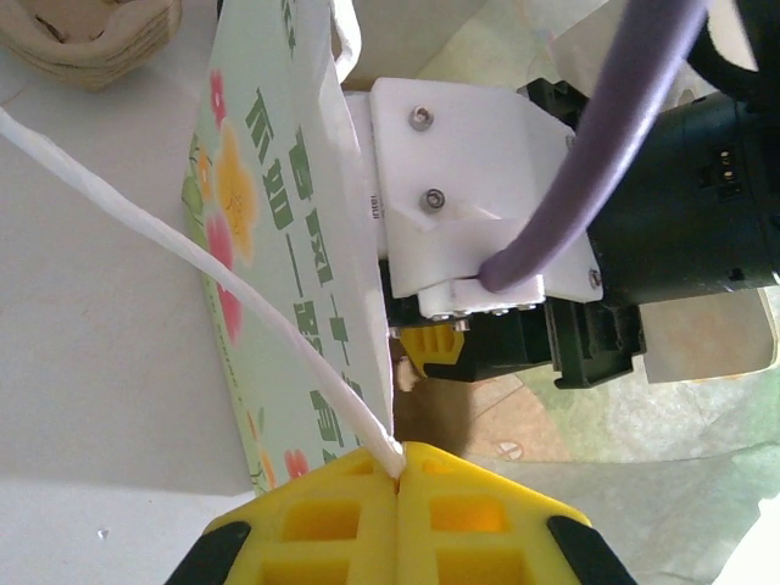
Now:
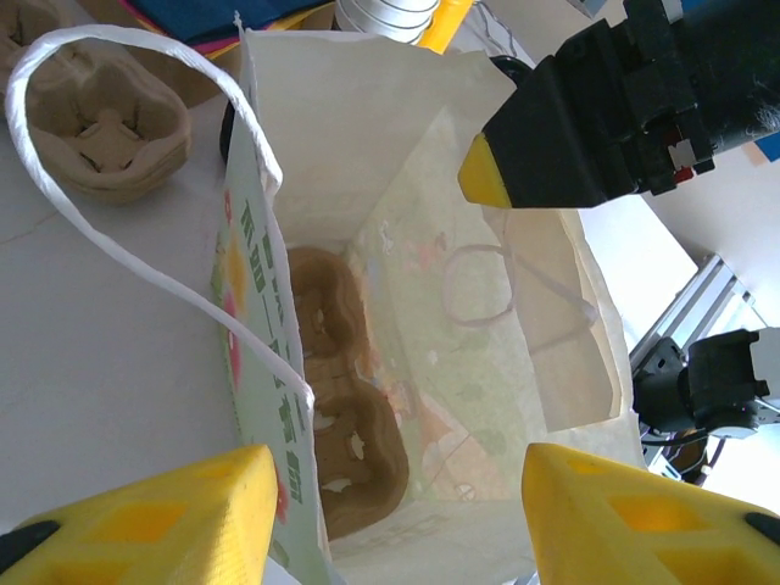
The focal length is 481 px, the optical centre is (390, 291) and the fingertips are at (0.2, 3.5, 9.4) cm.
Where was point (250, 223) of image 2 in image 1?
[265, 125]
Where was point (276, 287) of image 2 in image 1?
[314, 227]
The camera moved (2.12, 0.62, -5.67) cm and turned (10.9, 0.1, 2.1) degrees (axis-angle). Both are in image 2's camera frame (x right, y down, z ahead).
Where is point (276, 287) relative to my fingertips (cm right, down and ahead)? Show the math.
Same point in image 1: (314, 227)
Lens distortion: small
Corrected for the turn = (314, 227) rotated by (-10.9, -0.1, -2.1) degrees = (313, 322)
Parallax in x = 313 − 276 = 37 px
Pixels from centre = 313 − 390 = -77 px
Depth = (focal length × move right − pixels from centre × move ahead) / parallax = (481 × 2.12 − (-77) × (-5.67)) / 37 = (1019.72 − 436.59) / 37 = 583.13 / 37 = 15.8 cm
Right of the camera = (x − centre x) × depth / focal length = (276 − 390) × 15.8 / 481 = -3.7 cm
Down from the camera = (y − centre y) × depth / focal length = (287 − 291) × 15.8 / 481 = -0.1 cm
From the fingertips = (right, down, depth) − fingertips = (-3.7, -0.1, 15.8) − (0.2, 3.5, 9.4) = (-3.9, -3.6, 6.4) cm
Would closing now pinch that exact spot? no
